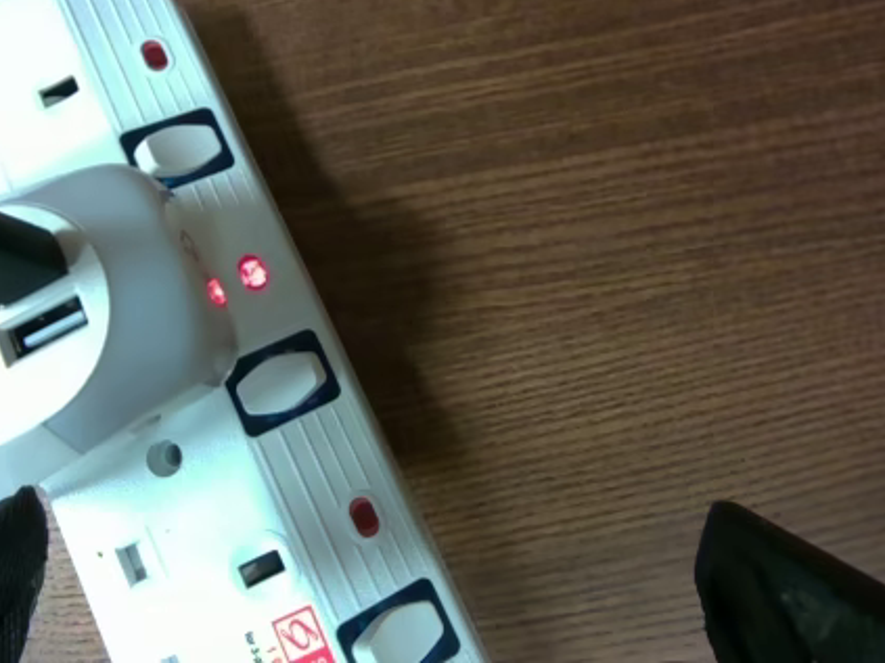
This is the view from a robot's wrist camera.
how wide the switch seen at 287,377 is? 1.1 centimetres
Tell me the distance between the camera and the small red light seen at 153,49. 15.0 centimetres
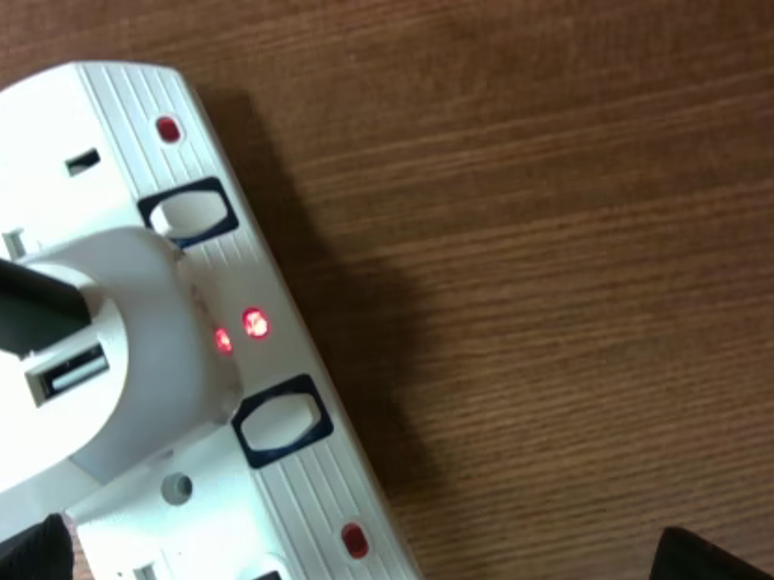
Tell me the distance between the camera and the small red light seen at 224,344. 11.9 centimetres
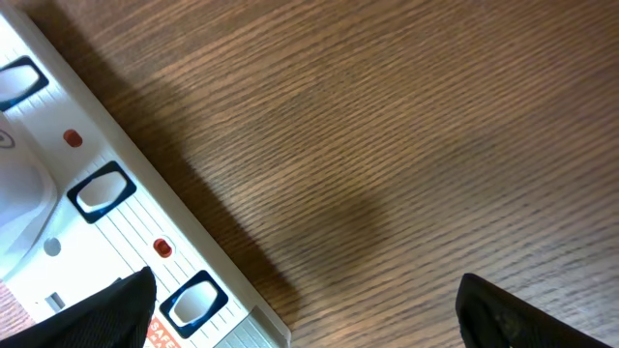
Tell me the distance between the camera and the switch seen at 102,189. 11.6 centimetres
